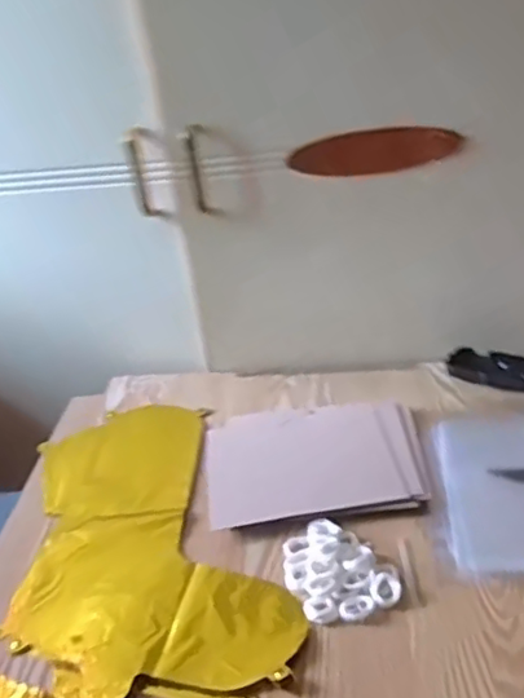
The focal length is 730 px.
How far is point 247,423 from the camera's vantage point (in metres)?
0.864

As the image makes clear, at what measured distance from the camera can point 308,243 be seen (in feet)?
2.877

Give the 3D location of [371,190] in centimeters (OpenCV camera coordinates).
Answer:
(12.8, -18.3, 84.6)

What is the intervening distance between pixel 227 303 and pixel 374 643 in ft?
1.546

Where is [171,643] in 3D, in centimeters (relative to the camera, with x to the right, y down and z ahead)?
(-7.5, 24.4, 60.5)

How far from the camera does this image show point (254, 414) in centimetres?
88.1

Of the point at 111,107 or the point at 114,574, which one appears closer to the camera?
the point at 114,574

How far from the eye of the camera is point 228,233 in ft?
2.863

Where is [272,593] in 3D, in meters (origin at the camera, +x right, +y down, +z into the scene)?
(0.009, 0.212, 0.629)

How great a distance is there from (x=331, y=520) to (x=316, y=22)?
53.1cm

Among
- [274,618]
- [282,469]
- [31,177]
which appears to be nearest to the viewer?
[274,618]

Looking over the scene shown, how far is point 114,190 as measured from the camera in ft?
3.145

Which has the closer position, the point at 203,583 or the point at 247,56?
the point at 203,583

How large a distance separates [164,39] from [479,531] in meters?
0.608

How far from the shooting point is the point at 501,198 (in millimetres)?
837

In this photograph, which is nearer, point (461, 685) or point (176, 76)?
point (461, 685)

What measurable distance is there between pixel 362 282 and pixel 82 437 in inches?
15.23

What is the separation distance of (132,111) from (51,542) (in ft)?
1.907

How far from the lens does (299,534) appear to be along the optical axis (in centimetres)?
68.9

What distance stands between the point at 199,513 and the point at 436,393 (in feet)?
1.062

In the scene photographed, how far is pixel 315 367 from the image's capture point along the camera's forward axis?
957 mm

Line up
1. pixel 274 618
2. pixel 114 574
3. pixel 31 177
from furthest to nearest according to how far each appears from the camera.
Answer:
pixel 31 177, pixel 114 574, pixel 274 618

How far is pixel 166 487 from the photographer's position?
78.0 centimetres
